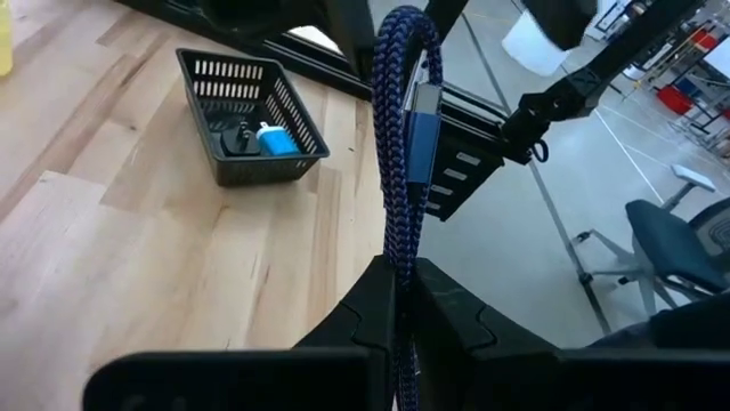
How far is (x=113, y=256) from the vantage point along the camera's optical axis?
0.923 ft

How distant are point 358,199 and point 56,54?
34.6 cm

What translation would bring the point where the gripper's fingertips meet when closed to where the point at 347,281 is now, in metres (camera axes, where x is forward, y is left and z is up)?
(0.240, 0.030, -0.049)

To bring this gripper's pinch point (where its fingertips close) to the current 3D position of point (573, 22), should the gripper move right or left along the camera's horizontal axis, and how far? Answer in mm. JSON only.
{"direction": "right", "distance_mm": 80}

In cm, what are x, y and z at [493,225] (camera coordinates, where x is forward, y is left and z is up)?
(199.6, -67.7, -8.7)

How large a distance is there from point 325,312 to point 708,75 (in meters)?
6.120

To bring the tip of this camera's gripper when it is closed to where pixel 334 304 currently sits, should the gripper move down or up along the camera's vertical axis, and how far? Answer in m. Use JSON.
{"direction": "down", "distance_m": 0.065}

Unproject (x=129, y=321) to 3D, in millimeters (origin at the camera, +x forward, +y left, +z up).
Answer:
(258, 169, -79)

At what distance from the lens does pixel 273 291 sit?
31.1cm

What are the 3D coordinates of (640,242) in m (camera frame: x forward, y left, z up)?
(1.909, -1.422, -0.174)

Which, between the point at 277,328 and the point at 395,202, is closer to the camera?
the point at 395,202

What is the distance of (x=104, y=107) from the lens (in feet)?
1.176

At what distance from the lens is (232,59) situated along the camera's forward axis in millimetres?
401

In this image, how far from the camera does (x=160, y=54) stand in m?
0.438

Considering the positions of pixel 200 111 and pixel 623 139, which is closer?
pixel 200 111

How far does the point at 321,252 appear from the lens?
358mm

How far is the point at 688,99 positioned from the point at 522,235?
14.462ft

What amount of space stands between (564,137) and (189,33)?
344.6cm

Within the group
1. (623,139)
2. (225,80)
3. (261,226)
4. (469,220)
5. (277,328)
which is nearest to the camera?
(277,328)

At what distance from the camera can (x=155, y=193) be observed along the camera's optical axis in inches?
12.74

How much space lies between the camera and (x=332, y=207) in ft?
1.316

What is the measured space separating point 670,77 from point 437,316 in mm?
6361

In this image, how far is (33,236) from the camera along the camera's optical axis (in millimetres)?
270

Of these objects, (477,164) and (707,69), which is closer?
(477,164)

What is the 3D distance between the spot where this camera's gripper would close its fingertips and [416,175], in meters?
0.030

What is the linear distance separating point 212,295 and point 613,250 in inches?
98.89

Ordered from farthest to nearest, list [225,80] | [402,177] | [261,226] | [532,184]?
[532,184]
[225,80]
[261,226]
[402,177]
